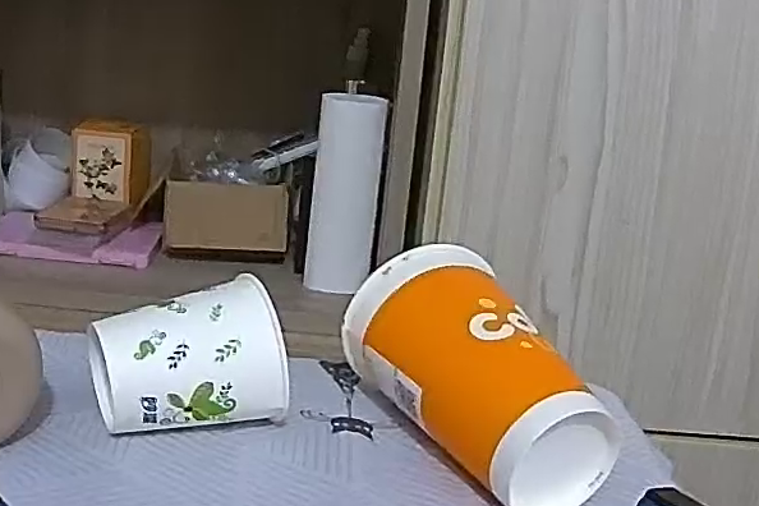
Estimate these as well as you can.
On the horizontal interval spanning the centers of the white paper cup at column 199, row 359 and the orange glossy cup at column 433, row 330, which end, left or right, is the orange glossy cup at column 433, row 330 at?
right
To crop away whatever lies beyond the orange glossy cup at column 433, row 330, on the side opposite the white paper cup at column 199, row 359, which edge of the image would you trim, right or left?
right
